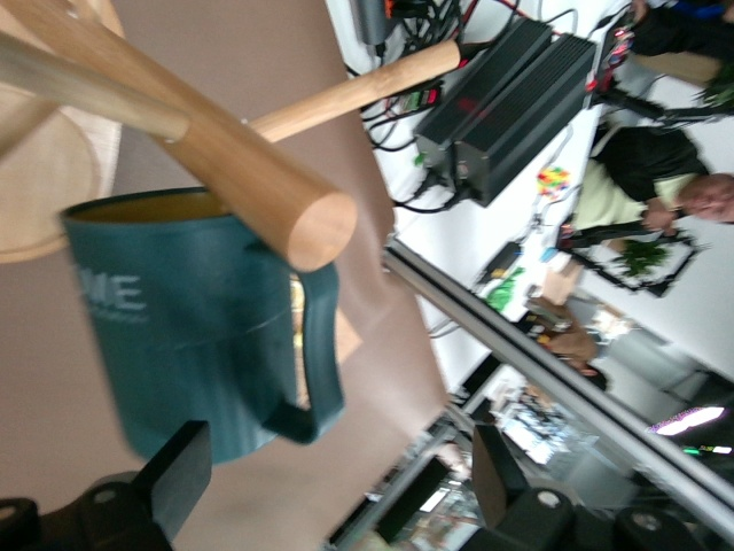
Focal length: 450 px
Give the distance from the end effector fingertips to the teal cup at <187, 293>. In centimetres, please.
roughly 7.9 cm
